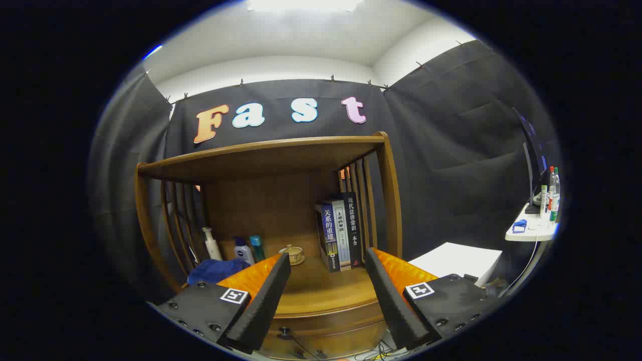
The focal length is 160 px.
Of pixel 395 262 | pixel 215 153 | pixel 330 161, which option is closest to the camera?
pixel 395 262

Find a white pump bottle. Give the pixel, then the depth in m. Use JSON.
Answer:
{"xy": [211, 244], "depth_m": 0.409}

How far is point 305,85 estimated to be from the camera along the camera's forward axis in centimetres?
106.4

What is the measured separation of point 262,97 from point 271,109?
0.16m

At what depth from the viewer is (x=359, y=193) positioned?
0.41 m

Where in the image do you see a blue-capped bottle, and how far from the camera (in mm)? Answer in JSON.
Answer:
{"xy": [243, 251], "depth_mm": 436}

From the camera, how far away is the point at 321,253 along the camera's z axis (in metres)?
0.54

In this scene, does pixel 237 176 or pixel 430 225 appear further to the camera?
pixel 430 225

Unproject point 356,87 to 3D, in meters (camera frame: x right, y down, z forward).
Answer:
(0.273, -1.017, 1.186)

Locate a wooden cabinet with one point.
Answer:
(271, 165)

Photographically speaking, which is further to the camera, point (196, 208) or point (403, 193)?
point (403, 193)

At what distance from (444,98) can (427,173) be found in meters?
0.67

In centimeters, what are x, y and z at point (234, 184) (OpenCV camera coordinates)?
(-32.3, -1.2, 52.0)

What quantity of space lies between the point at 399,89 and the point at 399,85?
55 mm

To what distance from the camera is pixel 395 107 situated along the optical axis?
3.959 feet

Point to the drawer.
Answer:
(321, 328)

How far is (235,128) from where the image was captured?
35.04 inches

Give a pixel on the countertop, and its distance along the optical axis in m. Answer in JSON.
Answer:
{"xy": [321, 288], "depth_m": 0.328}

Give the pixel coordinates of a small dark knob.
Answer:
(285, 331)

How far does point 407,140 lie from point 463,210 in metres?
0.74

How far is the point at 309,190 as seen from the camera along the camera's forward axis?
0.57m

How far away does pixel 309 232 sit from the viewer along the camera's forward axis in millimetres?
563

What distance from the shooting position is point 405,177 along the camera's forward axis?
1134 mm
